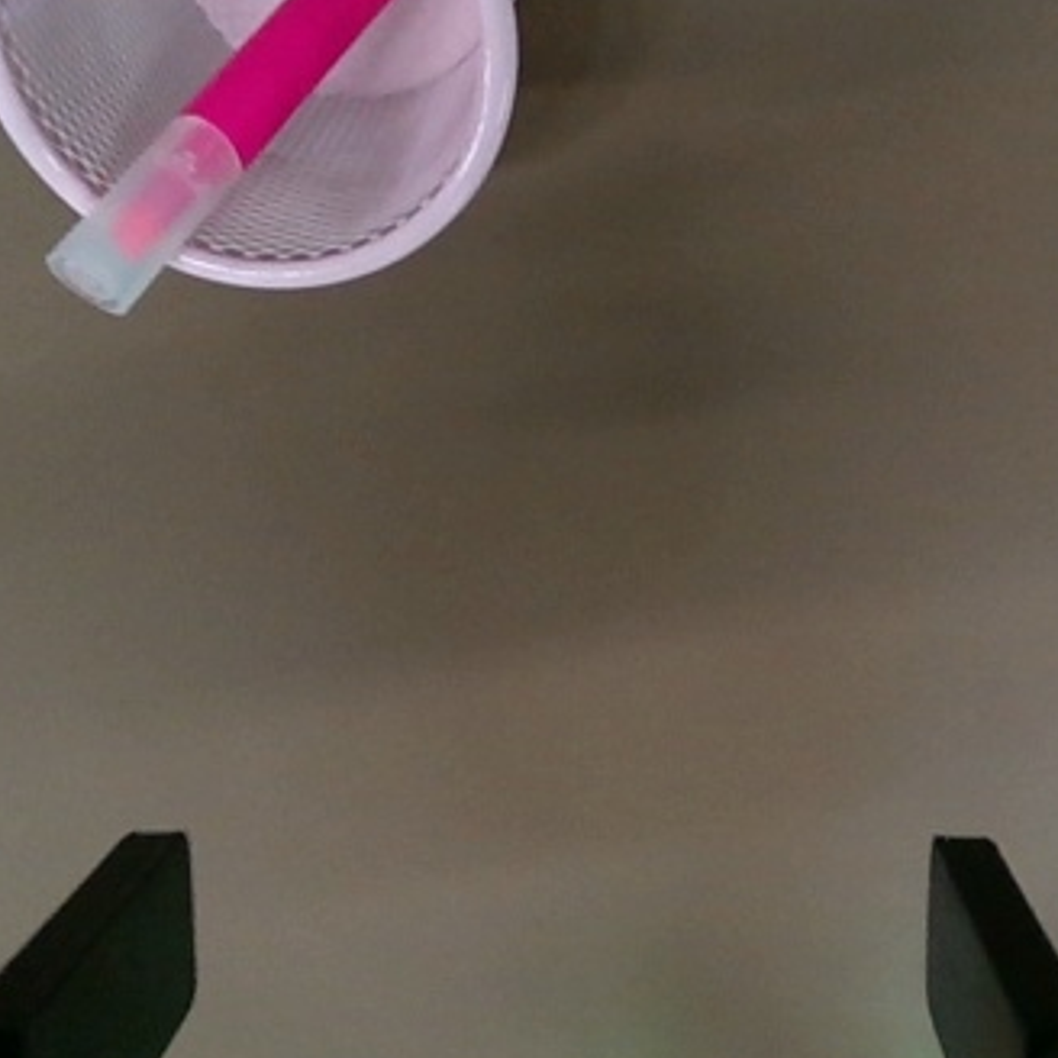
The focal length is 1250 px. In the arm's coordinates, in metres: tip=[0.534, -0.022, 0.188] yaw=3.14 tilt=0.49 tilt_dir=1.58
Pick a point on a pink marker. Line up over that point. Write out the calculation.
Pink marker: at (269, 75)
Spot straight below the gripper: (597, 218)
Error right in the picture ≈ -0.058 m
Error up in the picture ≈ 0.064 m
Picture right, in the arm's axes = (cos(yaw), sin(yaw)) = (cos(3.14), sin(3.14)) = (-1.000, 0.002)
Picture up, in the arm's axes = (-sin(yaw), cos(yaw)) = (-0.002, -1.000)
Move = error right · picture right + error up · picture up = -0.058 · (-1.000, 0.002) + 0.064 · (-0.002, -1.000) = (0.058, -0.064) m
New position = tip + move = (0.534, -0.022) + (0.058, -0.064) = (0.592, -0.086) m
Distance to move = √(0.058² + (-0.064)²) = 0.086 m
Already lined up (within 0.02 m)? 0.086 ≥ 0.02, so no
